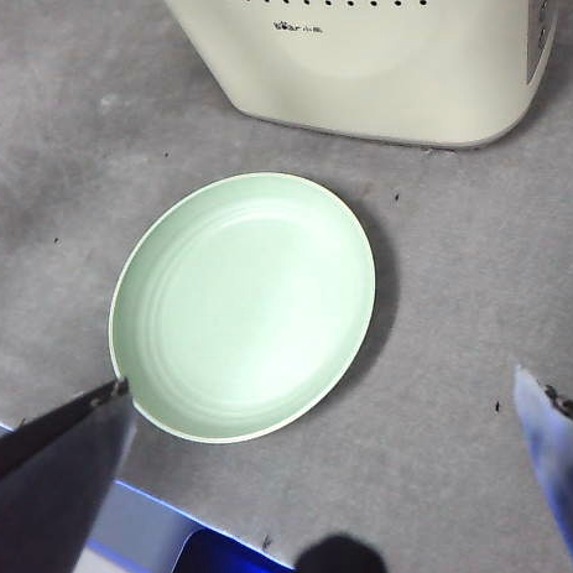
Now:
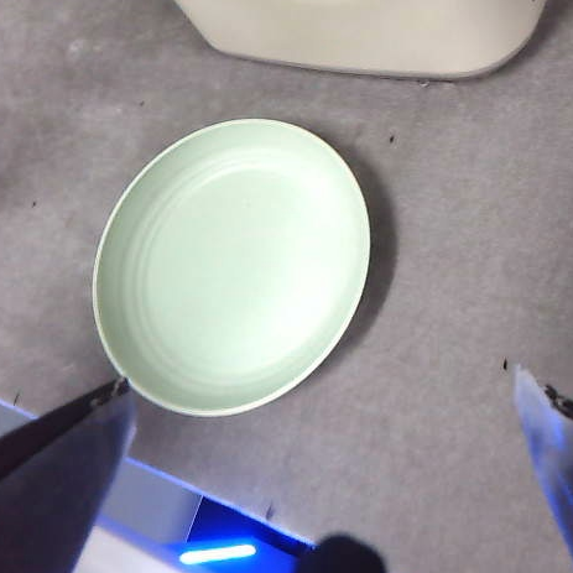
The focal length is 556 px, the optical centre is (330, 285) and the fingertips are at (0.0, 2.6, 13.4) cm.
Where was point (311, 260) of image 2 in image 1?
[317, 302]
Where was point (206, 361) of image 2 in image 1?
[212, 393]
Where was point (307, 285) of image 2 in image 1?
[313, 325]
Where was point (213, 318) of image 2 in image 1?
[221, 352]
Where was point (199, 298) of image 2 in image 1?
[210, 333]
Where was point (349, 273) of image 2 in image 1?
[353, 314]
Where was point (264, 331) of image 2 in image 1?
[269, 366]
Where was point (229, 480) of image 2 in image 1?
[227, 509]
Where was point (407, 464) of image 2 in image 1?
[403, 498]
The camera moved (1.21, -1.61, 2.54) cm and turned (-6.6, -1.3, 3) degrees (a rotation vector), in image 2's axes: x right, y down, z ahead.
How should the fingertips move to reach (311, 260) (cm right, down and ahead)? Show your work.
Match in image 1: (317, 302)
Lens distortion: small
Without the rotation = (317, 302) rotated by (6.6, 1.3, -3) degrees = (329, 238)
Disparity in y = 238 - 260 = -22 px
Pixels from centre = 238 - 285 = -47 px
Depth = (focal length × move down - pixels from centre × move ahead) / disparity = (556 × (-1.61) - (-47) × 2.54) / (-22) = (-895.16 - (-119.38)) / (-22) = -775.78 / (-22) = 35.3 cm
Right of the camera = (x - centre x) × depth / focal length = (311 - 330) × 35.3 / 556 = -1.2 cm
Down from the camera = (y - centre y) × depth / focal length = (260 - 285) × 35.3 / 556 = -1.6 cm
Offset = (right, down, depth) - fingertips = (-1.2, -1.6, 35.3) - (0.0, 2.6, 13.4) = (-1.2, -4.2, 21.9) cm
Is that point where the fingertips would close? no
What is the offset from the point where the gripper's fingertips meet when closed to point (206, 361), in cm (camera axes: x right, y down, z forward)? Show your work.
Match in image 1: (212, 393)
Lens distortion: small
Without the rotation = (212, 393) rotated by (6.6, 1.3, -3) degrees = (231, 333)
Disparity in y = 333 - 361 = -28 px
Pixels from centre = 333 - 285 = 48 px
Depth = (focal length × move down - pixels from centre × move ahead) / disparity = (556 × (-1.61) - 48 × 2.54) / (-28) = (-895.16 - 121.92) / (-28) = -1017.08 / (-28) = 36.3 cm
Right of the camera = (x - centre x) × depth / focal length = (206 - 330) × 36.3 / 556 = -8.1 cm
Down from the camera = (y - centre y) × depth / focal length = (361 - 285) × 36.3 / 556 = 5.0 cm
Offset = (right, down, depth) - fingertips = (-8.1, 5.0, 36.3) - (0.0, 2.6, 13.4) = (-8.1, 2.4, 22.9) cm
Is that point where the fingertips would close? no
